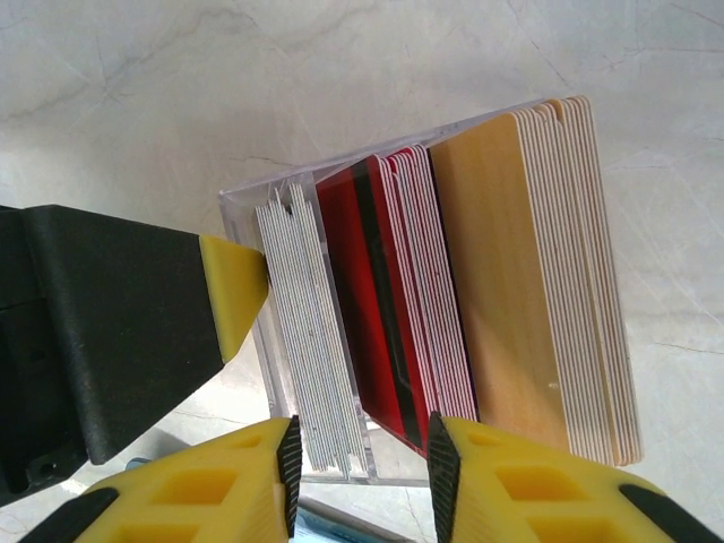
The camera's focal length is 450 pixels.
Q1. how far is the point at 697,425 from the point at 269,86 in real life
Report lengths in millimeters. A rough figure will do. Just the number.
A1. 215

Q2. Distance of the point at 554,94 from the lens? Report lengths in millimeters. A rough figure will do. Just the number.
A2. 162

Q3. What's the as-the-crow-flies distance from the point at 549,454 to the point at 459,265? Report lengths in millimeters. A rough figure will do. Just the number.
A3. 57

Q4. What's the camera's distance to the point at 118,433? Report lengths in millimeters. A rough figure will do. Just the number.
A4. 107

Q5. Compared with the point at 697,425, is the point at 77,156 closer to the camera? True or false?
A5. False

